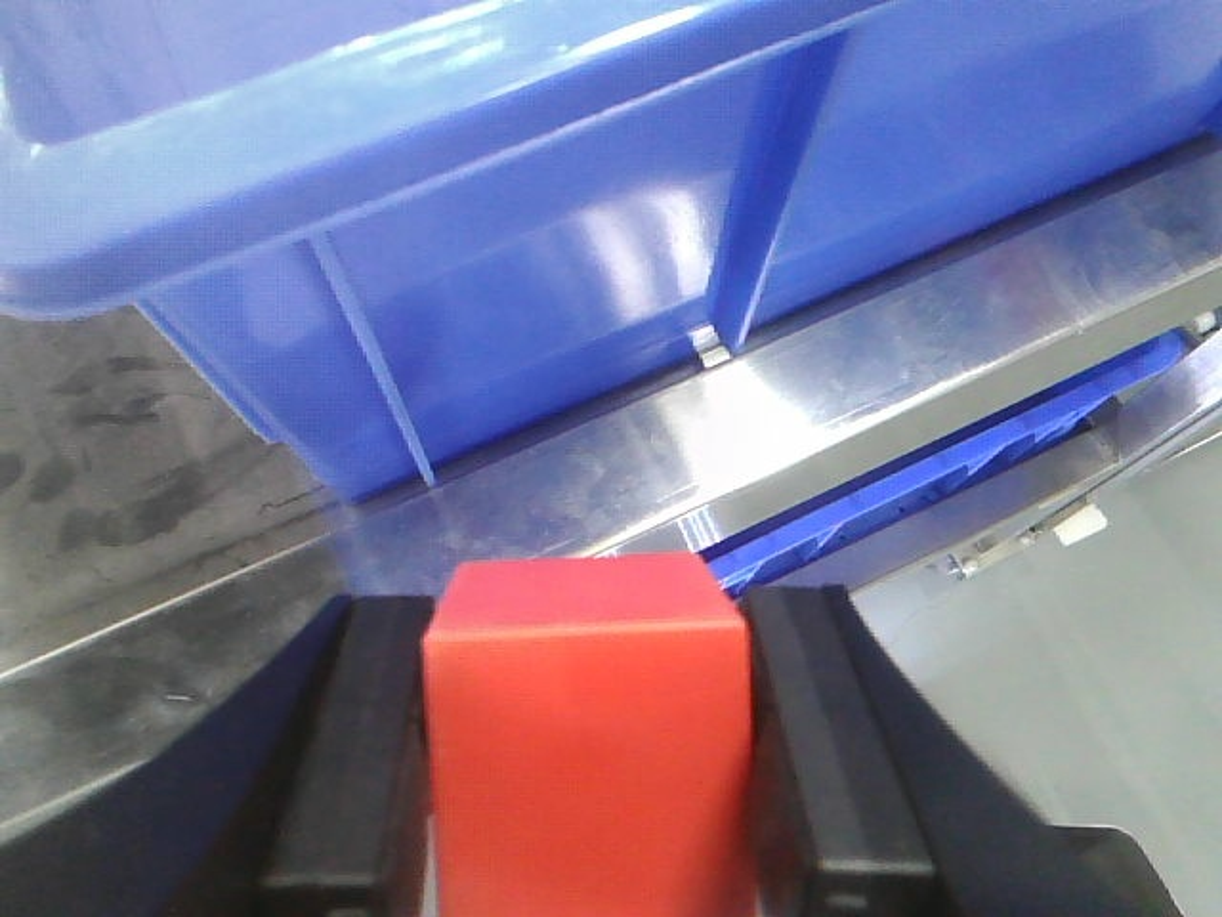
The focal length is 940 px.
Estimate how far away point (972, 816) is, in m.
0.08
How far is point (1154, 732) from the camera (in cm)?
115.6
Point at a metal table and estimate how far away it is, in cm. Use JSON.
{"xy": [174, 633], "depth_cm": 24.9}
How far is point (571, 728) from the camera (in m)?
0.10
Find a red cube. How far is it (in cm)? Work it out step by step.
Pixel: (577, 719)
Edge pixels: (428, 734), (753, 734)
Apparent size = 753 − 428 = 325 px
Actual size ≈ 3.4 cm
Distance = focal length × actual size ÷ apparent size = 940 × 3.4 ÷ 325 = 9.8 cm
